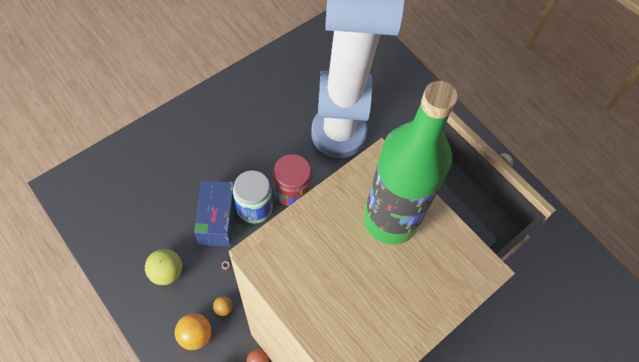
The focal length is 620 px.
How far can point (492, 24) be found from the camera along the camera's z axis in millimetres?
2478

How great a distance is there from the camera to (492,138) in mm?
1470

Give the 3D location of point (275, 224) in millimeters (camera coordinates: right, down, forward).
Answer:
(-59, 58, 821)

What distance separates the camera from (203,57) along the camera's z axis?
2.35 m

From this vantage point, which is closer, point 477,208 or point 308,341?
point 308,341

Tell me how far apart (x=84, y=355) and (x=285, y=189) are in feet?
3.25

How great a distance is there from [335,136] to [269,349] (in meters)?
0.51

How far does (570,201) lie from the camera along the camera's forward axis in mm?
2154

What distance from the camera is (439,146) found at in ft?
2.04

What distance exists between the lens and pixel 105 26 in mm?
2390

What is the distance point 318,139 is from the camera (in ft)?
4.62

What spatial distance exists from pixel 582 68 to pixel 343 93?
1.59 m

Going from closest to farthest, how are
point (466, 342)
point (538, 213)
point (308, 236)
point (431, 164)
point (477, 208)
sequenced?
point (431, 164), point (308, 236), point (538, 213), point (477, 208), point (466, 342)

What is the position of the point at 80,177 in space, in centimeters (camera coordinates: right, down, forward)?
(-53.6, -0.8, 137.8)

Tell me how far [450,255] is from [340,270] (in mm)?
148

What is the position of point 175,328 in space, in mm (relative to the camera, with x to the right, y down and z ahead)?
(-279, 287, 1199)

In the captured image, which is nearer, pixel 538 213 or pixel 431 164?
pixel 431 164

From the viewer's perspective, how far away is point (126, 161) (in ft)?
4.60

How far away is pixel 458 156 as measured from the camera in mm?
957

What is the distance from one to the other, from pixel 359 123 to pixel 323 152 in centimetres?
10.9

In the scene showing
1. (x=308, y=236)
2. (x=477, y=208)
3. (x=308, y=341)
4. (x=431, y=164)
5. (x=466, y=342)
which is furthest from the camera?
(x=466, y=342)

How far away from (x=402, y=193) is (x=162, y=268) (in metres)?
0.71

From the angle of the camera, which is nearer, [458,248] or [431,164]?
[431,164]
